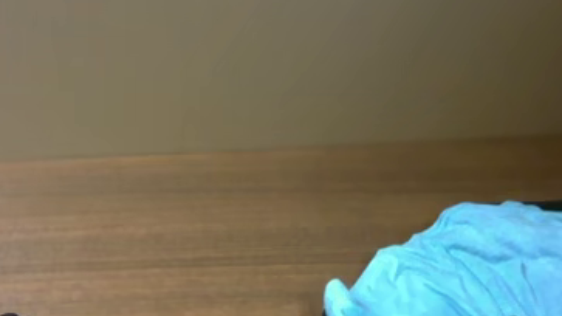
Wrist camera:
Question: I'm trying to figure out if the spot at x=298, y=84 or the shirt at pixel x=551, y=298 is closer to the camera. Which?
Answer: The shirt at pixel x=551, y=298.

Question: Using depth, how far is the spot at x=468, y=70 from the spot at x=28, y=126?
Answer: ~53.5 cm.

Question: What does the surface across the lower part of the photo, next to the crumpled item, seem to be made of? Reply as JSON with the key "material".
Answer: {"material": "wood"}

Question: What depth would a depth sensor at the camera report for the spot at x=468, y=70?
Answer: ~61.7 cm.

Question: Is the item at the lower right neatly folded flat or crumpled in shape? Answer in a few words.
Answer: Crumpled, with loose folds

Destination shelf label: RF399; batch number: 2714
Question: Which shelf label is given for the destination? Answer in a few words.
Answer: Shelf label RF399

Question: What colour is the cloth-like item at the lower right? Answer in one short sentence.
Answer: It is light blue.

